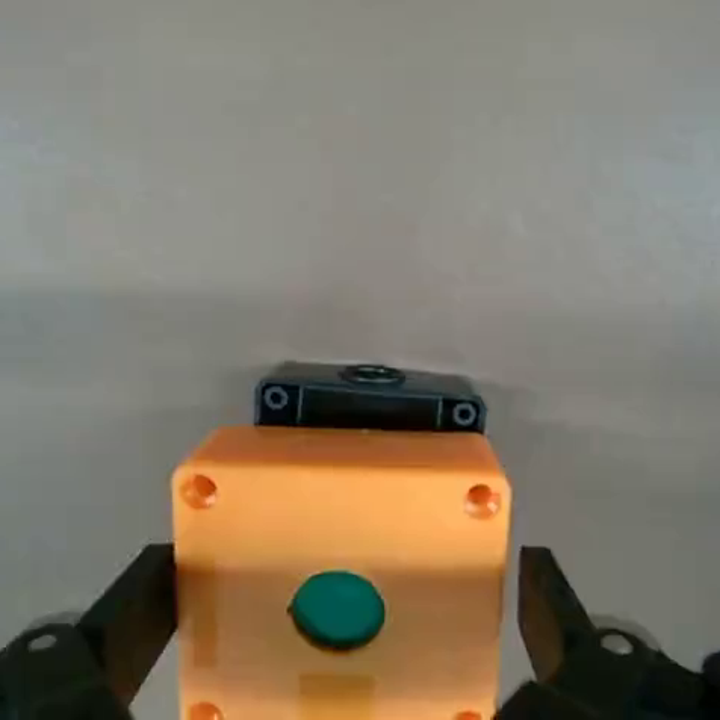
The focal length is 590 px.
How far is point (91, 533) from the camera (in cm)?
21.7
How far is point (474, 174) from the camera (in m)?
0.193
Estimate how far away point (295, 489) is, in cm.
12.9
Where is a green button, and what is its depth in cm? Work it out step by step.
Position in the image: (336, 607)
Edges: (307, 580), (368, 641)
Size in pixels = √((368 − 307)² + (641 − 580)²) = 86 px
Actual size ≈ 1.9 cm
Distance = focal length × actual size / size in pixels = 590 × 1.9 / 86 = 13.0 cm
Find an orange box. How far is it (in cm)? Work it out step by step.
Position in the image: (279, 507)
Edges: (177, 573), (502, 573)
Size in pixels = 502 − 177 = 325 px
Actual size ≈ 7.3 cm
Distance = focal length × actual size / size in pixels = 590 × 7.3 / 325 = 13.3 cm
